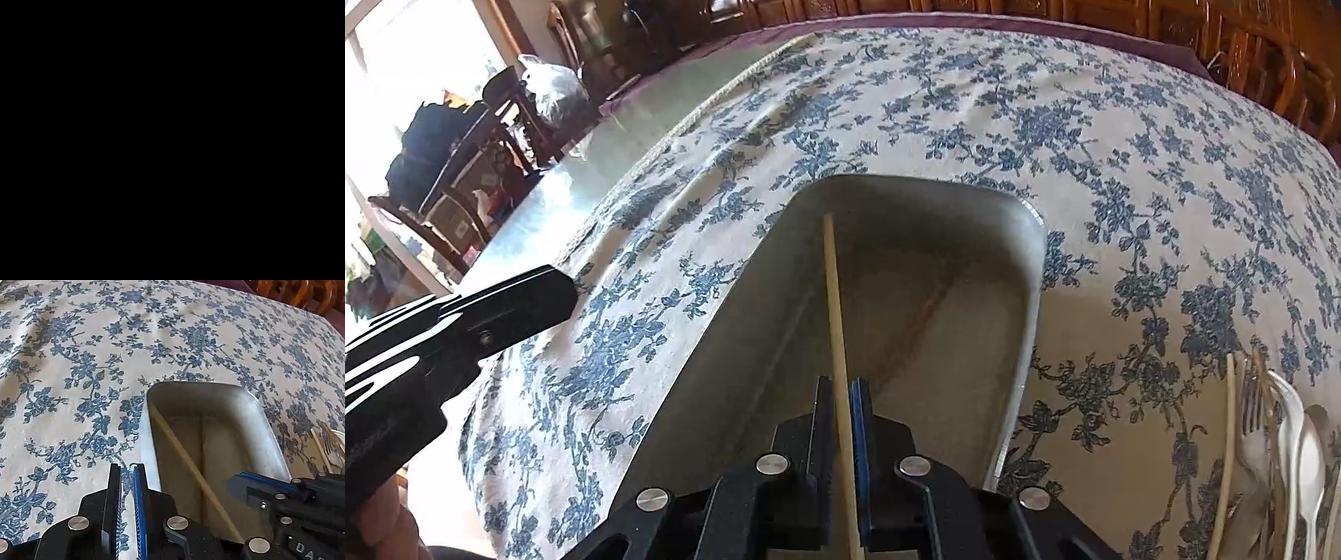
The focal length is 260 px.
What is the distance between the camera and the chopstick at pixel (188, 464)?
About 25.8 centimetres
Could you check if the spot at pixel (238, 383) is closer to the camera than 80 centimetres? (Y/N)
Y
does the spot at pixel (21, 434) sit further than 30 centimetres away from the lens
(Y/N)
N
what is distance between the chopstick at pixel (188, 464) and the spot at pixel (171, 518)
About 17.4 centimetres
